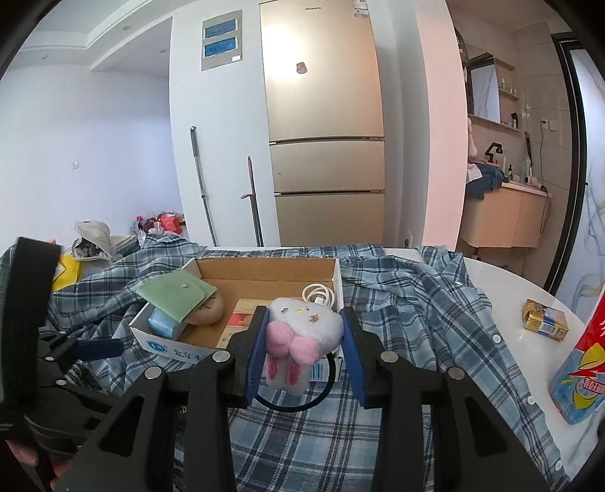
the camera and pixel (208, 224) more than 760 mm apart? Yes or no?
Yes
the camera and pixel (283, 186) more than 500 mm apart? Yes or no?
Yes
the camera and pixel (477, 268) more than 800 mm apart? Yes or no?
No
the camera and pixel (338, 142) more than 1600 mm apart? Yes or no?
No
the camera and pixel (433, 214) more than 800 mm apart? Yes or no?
Yes
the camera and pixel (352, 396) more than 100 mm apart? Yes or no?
Yes
